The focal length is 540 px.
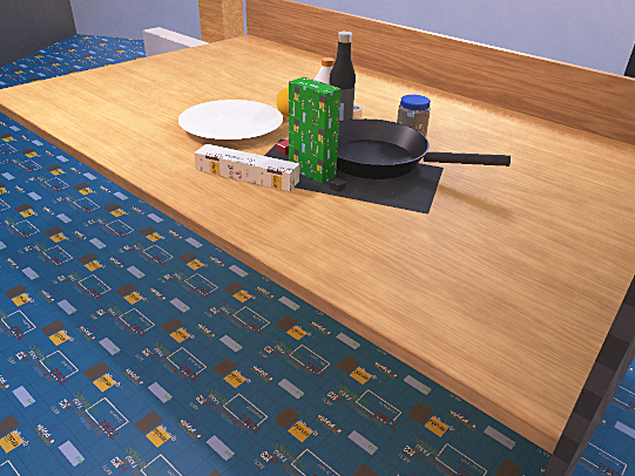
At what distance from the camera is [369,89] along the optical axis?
1570mm

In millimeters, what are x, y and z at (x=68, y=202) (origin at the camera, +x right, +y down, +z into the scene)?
(-1048, -151, 2293)

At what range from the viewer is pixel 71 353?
1595mm

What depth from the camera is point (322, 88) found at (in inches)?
39.63

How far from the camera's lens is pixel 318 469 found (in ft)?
4.296

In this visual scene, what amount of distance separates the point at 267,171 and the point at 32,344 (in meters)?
1.040

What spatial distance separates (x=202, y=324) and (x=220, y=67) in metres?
0.809

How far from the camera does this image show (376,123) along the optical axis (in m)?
1.264

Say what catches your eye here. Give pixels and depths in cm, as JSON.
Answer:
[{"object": "pan", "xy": [393, 149], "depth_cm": 122.7}, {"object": "bottle", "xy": [344, 75], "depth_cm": 120.7}, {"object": "plate", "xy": [230, 119], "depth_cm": 134.4}, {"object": "jar", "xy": [414, 113], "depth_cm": 122.3}]

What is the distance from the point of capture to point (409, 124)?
124.1 centimetres

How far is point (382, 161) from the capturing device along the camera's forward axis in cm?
117.5

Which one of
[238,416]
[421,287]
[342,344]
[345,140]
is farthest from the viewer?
[342,344]

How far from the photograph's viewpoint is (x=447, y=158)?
110.2cm

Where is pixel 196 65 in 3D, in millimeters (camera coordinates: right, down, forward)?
(-380, -546, 1707)

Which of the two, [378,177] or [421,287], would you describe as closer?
[421,287]

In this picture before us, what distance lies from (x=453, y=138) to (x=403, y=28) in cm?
48.6

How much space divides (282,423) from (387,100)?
92.1 centimetres

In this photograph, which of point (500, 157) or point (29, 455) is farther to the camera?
point (29, 455)
